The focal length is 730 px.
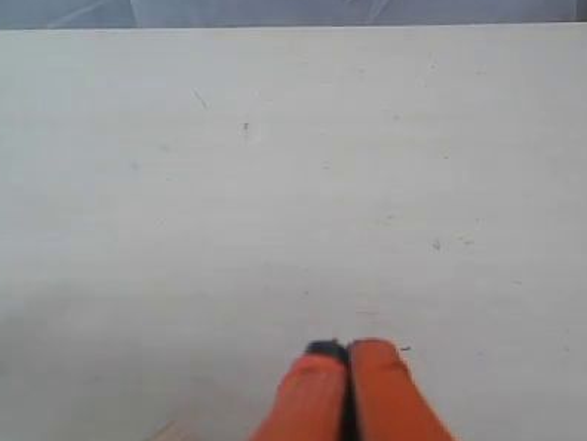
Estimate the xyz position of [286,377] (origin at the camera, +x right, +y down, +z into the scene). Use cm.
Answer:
(-0.3, 7.3, 34.3)

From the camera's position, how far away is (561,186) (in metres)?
0.443

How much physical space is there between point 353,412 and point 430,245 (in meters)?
0.319

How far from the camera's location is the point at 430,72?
1.893ft

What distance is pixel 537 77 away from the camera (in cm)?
55.8

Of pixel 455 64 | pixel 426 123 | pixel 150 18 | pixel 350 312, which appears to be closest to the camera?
pixel 350 312

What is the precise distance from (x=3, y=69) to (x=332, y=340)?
1.367 ft

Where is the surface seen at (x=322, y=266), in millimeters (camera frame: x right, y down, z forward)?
(16, 25, 403)

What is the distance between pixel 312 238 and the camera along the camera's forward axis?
42.3cm

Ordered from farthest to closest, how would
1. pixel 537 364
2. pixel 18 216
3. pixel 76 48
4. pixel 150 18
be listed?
pixel 150 18
pixel 76 48
pixel 18 216
pixel 537 364

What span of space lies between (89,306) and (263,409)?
11.8 cm

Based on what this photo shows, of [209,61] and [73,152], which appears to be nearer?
[73,152]

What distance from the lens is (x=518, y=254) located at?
0.397 m

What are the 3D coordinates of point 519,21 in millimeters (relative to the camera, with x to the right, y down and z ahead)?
(235, -207, 742)

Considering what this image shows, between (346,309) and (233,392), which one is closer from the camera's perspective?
(233,392)

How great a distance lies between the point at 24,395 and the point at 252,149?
0.222 meters

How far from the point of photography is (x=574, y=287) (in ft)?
1.227

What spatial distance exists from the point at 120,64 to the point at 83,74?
0.102ft

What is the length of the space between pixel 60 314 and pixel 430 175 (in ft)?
0.764

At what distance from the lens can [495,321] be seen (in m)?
0.359

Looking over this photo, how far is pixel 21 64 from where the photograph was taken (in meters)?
0.633

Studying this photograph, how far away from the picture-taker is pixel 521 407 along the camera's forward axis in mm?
319

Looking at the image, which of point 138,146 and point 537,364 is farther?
point 138,146
